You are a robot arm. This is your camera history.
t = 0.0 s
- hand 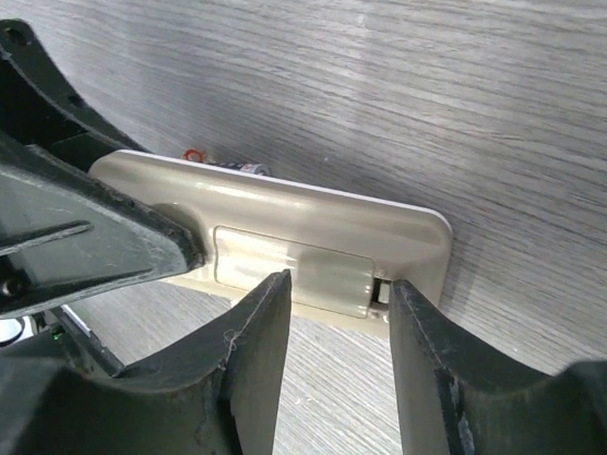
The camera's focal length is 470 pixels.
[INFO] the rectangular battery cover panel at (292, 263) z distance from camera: 15.8 cm.
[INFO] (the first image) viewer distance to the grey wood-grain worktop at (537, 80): 12.4 cm.
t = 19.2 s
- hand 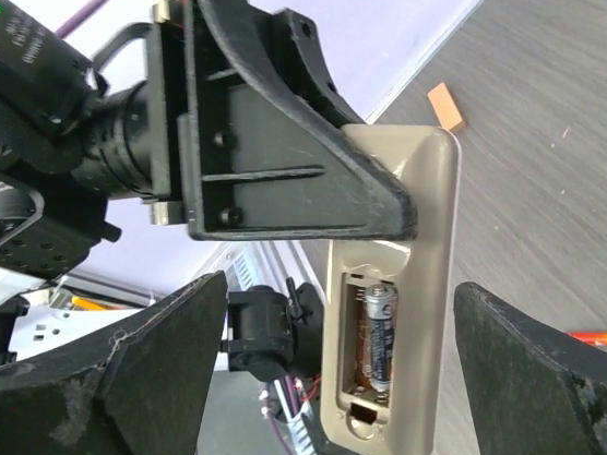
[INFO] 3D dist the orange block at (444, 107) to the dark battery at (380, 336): 46.5 cm.
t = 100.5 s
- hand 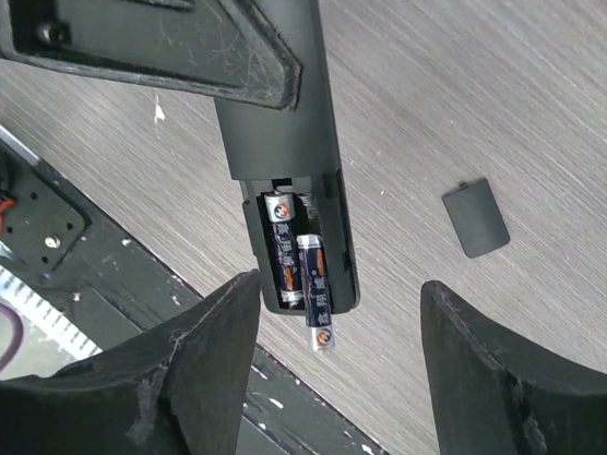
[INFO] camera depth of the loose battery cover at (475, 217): 36.8 cm.
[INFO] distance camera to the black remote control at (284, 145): 15.5 cm.
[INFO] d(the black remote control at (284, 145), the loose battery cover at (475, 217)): 25.8 cm.
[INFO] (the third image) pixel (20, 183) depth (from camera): 42.8 cm.
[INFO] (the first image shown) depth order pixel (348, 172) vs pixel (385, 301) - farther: Pixel (348, 172).
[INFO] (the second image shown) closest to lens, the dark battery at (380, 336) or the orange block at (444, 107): The dark battery.
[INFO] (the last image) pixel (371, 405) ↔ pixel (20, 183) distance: 36.2 cm.
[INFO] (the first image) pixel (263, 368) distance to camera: 10.3 cm.
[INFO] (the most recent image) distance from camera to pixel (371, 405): 41.4 cm.
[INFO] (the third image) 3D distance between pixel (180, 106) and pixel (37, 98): 12.7 cm.
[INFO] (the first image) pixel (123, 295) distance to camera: 36.9 cm.
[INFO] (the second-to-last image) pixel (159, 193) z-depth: 19.2 cm.
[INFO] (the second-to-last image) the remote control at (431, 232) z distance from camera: 15.7 cm.
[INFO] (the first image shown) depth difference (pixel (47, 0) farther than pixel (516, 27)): 19.3 cm.
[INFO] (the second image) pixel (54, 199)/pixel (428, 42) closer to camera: Pixel (54, 199).
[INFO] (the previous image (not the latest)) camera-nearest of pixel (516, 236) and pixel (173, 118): Pixel (173, 118).
